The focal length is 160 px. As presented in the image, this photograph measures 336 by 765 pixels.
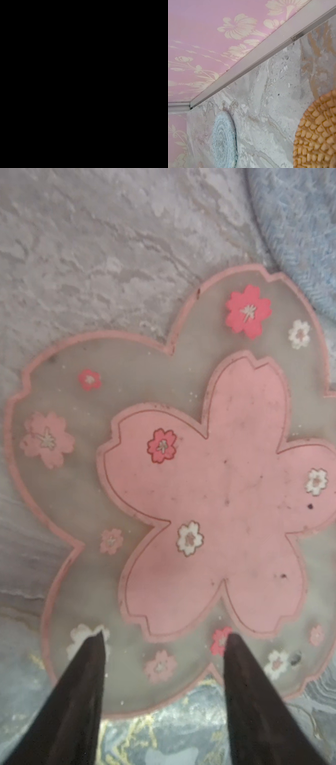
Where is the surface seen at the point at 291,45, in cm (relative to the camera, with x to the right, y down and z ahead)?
(3.8, -3.3, 14.2)

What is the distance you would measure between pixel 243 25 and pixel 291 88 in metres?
0.092

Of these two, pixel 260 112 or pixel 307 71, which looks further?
pixel 260 112

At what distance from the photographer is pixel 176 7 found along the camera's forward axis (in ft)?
0.519

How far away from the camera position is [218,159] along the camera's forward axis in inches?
11.67

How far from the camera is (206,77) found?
0.380 metres

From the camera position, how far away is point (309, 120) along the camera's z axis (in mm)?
111

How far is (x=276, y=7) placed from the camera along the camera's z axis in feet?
0.508

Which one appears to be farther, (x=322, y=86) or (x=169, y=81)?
(x=169, y=81)

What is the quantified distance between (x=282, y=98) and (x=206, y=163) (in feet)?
1.074

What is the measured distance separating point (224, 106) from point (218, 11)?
0.171 metres

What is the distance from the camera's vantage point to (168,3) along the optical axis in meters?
0.154

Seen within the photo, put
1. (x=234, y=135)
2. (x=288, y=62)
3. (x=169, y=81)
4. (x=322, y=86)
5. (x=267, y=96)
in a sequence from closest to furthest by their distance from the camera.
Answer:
(x=322, y=86) < (x=288, y=62) < (x=267, y=96) < (x=234, y=135) < (x=169, y=81)

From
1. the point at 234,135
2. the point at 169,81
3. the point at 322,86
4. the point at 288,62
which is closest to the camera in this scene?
the point at 322,86

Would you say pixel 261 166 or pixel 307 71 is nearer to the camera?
pixel 307 71

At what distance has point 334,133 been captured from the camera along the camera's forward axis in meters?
0.093

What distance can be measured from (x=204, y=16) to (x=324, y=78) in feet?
0.424

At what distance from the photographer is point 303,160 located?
0.117m

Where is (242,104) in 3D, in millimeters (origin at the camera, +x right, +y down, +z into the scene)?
(-10, 28, 229)

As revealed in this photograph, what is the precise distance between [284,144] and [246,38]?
134mm

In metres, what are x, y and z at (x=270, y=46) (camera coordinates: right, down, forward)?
(0.024, -0.042, 0.189)

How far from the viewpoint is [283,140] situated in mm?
148

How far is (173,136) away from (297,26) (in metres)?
0.691
